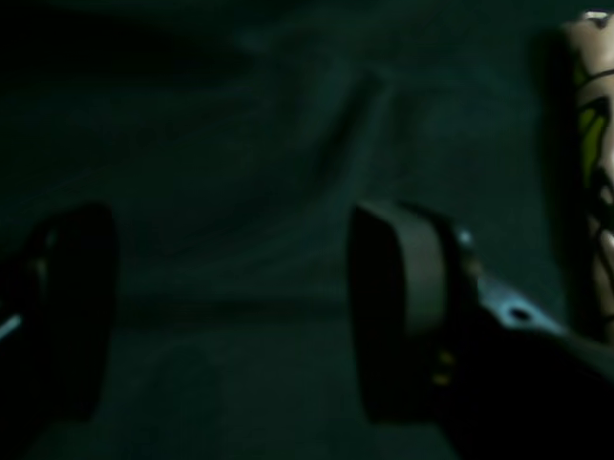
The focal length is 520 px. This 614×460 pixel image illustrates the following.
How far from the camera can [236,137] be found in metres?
0.199

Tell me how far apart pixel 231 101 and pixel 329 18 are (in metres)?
0.060

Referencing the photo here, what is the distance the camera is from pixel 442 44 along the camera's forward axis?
0.787 feet

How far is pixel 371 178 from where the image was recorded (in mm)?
210

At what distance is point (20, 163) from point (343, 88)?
0.128 meters

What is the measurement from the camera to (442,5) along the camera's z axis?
0.246 metres

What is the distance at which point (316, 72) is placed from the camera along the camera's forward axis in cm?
21.8

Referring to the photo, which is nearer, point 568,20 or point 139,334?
point 139,334

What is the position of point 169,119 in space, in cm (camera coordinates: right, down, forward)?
(-5.2, -4.2, 19.4)

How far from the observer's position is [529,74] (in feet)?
0.812

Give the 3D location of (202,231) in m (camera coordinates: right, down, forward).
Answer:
(-0.038, 0.001, 0.185)

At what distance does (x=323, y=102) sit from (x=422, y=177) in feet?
0.164

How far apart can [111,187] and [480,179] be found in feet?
0.483

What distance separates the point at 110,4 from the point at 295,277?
13.0 centimetres

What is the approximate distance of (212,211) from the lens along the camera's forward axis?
0.188 metres

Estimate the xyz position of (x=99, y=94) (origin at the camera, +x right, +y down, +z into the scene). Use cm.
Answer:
(-7.8, -5.1, 18.9)

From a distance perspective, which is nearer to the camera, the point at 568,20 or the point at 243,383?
the point at 243,383

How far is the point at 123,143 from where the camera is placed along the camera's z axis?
187mm

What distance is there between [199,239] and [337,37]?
4.19 inches

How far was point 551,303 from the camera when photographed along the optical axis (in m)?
0.213
